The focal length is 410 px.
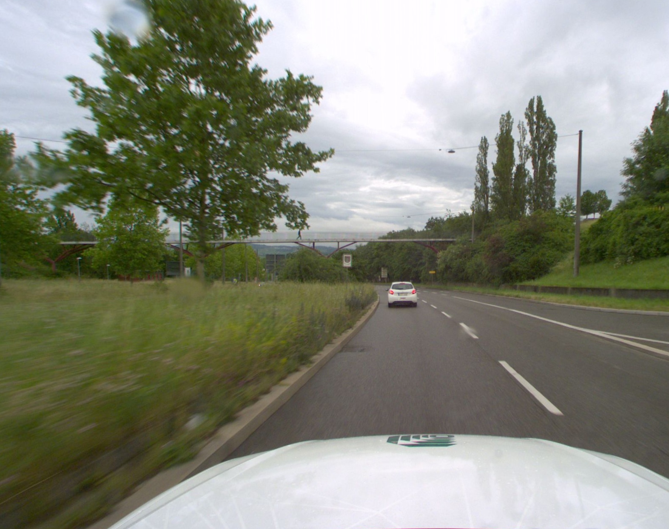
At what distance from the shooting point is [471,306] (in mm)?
22927

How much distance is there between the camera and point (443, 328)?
1267cm

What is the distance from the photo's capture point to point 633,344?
807cm

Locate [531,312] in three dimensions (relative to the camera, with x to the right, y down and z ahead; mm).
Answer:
(8729, 2102, 16963)

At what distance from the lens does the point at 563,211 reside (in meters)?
44.8

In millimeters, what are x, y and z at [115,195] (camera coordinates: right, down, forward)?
(-6216, -1949, 13655)

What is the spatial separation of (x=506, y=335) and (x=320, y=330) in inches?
199

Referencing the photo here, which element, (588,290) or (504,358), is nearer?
(504,358)

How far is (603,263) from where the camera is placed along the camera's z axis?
85.0 ft

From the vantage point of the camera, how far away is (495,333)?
35.0ft

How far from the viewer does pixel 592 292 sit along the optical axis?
20978 mm

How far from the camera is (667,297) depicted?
15.3m

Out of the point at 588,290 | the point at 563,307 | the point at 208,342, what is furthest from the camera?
the point at 588,290

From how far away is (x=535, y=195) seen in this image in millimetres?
62214

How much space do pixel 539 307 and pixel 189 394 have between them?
19.8 meters

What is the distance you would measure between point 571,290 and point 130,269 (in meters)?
47.5

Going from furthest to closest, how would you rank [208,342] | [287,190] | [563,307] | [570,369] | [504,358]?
[563,307]
[287,190]
[504,358]
[570,369]
[208,342]

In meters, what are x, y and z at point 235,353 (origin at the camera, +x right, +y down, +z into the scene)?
(-1.20, 1.12, 5.55)

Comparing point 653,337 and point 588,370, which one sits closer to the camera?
point 588,370

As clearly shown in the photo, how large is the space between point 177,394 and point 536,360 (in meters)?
5.93

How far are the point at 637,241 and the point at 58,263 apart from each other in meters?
91.6

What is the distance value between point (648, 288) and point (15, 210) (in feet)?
135

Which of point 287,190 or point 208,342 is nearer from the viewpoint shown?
point 208,342
